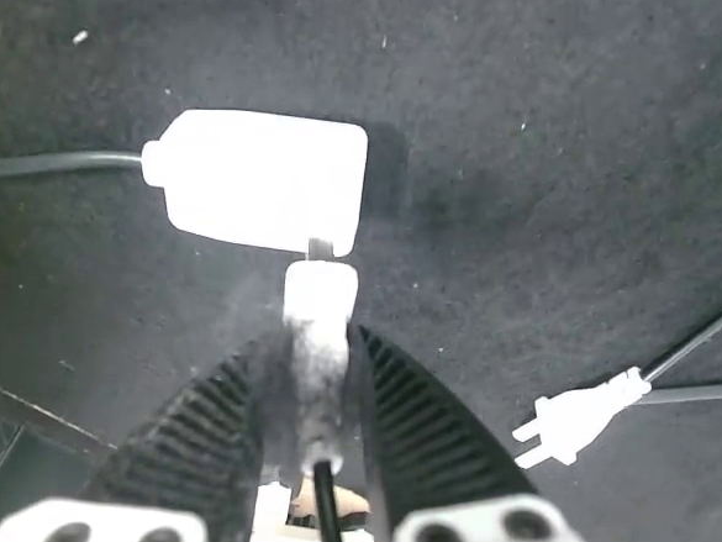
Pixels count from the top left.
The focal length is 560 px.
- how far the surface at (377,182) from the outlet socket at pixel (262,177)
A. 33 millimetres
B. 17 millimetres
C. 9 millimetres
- A. 33 millimetres
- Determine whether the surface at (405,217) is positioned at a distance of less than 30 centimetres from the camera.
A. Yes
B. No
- A. Yes
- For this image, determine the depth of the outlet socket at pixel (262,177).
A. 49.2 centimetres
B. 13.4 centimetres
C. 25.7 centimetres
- B. 13.4 centimetres
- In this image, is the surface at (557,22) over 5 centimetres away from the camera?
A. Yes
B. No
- A. Yes
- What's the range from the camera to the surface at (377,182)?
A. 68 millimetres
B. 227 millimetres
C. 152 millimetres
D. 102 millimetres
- C. 152 millimetres
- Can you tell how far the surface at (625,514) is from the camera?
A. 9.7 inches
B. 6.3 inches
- A. 9.7 inches
